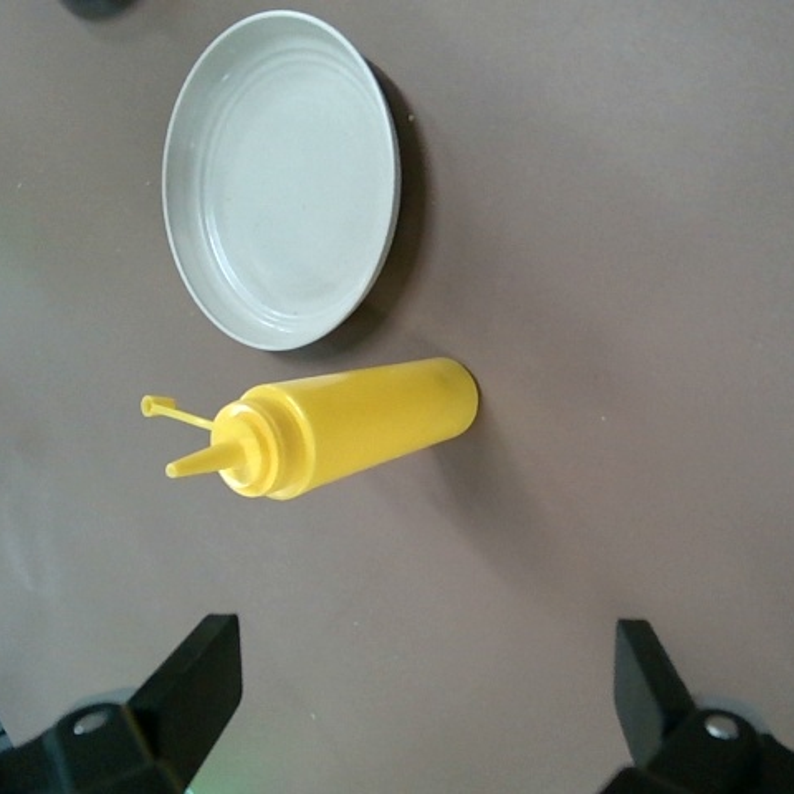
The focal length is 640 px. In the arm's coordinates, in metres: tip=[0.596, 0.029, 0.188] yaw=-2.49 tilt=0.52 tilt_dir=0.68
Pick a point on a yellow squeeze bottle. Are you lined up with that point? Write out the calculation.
Yellow squeeze bottle: at (293, 437)
Going straight down, the gripper lands at: (632, 474)
Offset right in the image ≈ -0.098 m
Offset up in the image ≈ 0.035 m
Image right, in the arm's axes = (cos(yaw), sin(yaw)) = (cos(-2.49), sin(-2.49)) = (-0.795, -0.606)
Image up, in the arm's axes = (-sin(yaw), cos(yaw)) = (0.606, -0.795)
Move = offset right × image right + offset up × image up = -0.098 × (-0.795, -0.606) + 0.035 × (0.606, -0.795) = (0.099, 0.032) m
Goal = tip + move = (0.596, 0.029) + (0.099, 0.032) = (0.695, 0.061) m
Length of the move = √(0.099² + 0.032²) = 0.104 m
Lined up (within 0.02 m)? 0.104 ≥ 0.02, so no
